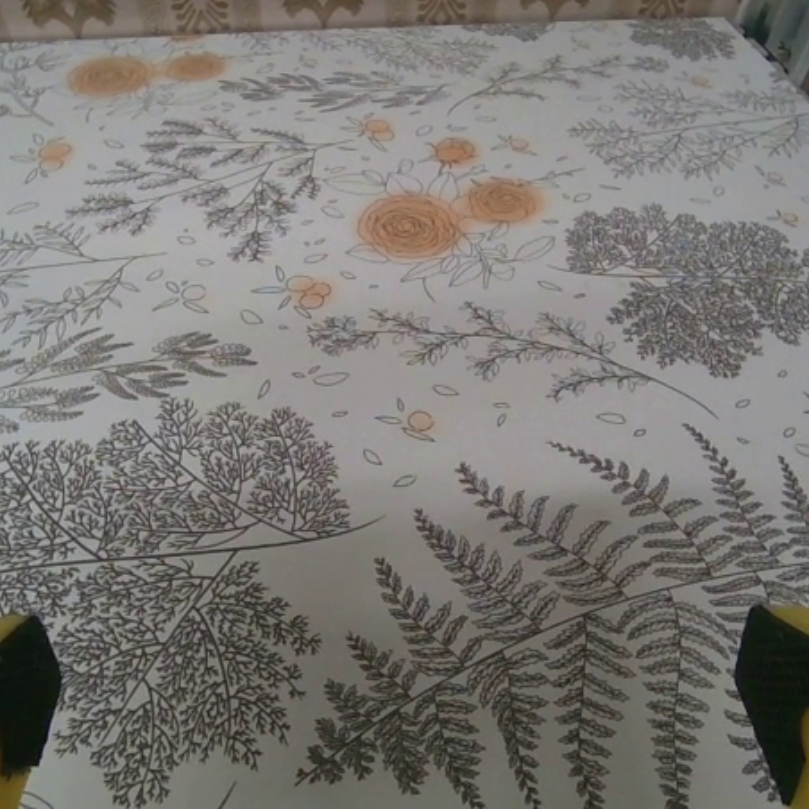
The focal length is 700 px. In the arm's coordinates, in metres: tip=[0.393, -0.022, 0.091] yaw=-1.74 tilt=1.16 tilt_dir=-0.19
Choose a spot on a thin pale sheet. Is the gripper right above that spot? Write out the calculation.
Thin pale sheet: pixel (392, 389)
Going straight down, the gripper lands at: (391, 776)
Offset right in the picture ≈ 0.002 m
Offset up in the picture ≈ 0.108 m
Picture right, in the arm's axes = (cos(yaw), sin(yaw)) = (cos(-1.74), sin(-1.74)) = (-0.168, -0.986)
Picture up, in the arm's axes = (-sin(yaw), cos(yaw)) = (0.986, -0.168)
Move = offset right × picture right + offset up × picture up = 0.002 × (-0.168, -0.986) + 0.108 × (0.986, -0.168) = (0.106, -0.020) m
New position = tip + move = (0.393, -0.022) + (0.106, -0.020) = (0.499, -0.042) m
Length of the move = √(0.106² + (-0.020)²) = 0.108 m
Lined up (within 0.02 m)? 0.108 ≥ 0.02, so no
